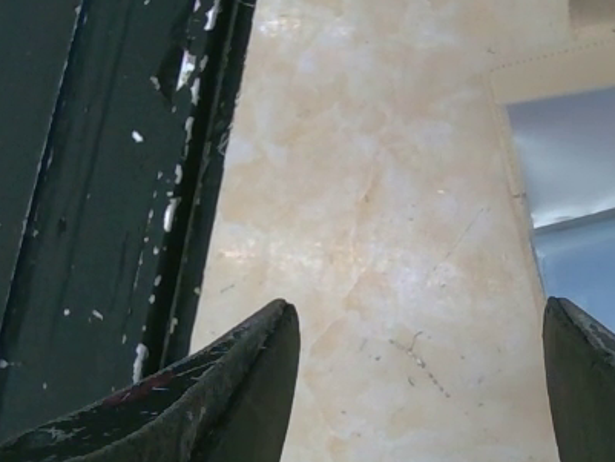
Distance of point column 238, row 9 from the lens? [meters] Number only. 0.310
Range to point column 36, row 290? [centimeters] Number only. 30.6
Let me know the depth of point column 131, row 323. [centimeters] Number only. 29.4
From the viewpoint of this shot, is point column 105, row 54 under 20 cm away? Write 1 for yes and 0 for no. 0
